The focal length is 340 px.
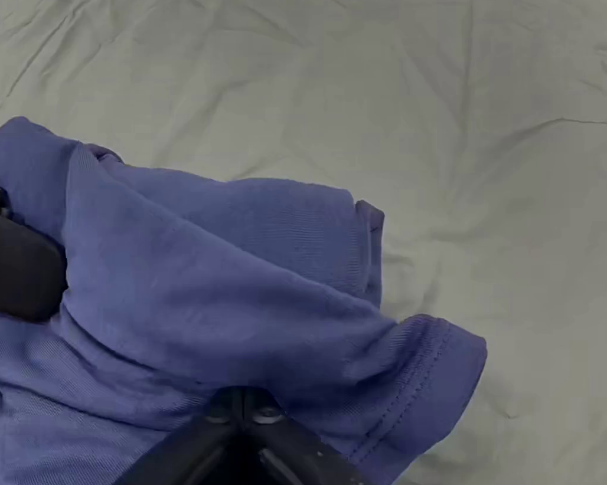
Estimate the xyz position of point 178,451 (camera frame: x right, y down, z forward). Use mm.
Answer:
(-28, 51, 66)

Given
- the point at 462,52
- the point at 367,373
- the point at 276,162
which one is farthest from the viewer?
the point at 462,52

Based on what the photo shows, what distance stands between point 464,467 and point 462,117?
0.517ft

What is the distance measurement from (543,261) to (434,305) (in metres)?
0.061

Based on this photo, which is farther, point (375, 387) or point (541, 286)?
point (541, 286)

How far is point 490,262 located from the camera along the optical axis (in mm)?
130

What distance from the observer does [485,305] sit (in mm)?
124

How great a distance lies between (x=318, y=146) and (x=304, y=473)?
127mm

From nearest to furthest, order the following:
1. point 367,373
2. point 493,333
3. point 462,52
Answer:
point 367,373 → point 493,333 → point 462,52

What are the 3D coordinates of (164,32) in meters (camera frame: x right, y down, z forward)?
(-0.086, -0.140, 0.179)

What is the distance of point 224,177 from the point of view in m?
0.144

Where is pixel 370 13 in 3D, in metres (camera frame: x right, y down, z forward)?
(0.048, -0.144, 0.179)

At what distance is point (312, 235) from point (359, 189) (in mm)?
52

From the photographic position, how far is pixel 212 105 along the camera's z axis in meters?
0.157

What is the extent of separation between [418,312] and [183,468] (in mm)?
97

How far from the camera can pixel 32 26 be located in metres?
0.204

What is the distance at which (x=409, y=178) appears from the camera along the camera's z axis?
0.142m

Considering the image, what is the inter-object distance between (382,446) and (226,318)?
67mm

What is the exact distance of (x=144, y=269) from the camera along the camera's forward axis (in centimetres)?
8.4

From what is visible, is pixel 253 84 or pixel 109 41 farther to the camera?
pixel 109 41

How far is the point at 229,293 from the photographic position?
8.4 cm

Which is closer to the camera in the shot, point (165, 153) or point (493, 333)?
point (493, 333)

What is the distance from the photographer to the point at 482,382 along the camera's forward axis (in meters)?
0.115
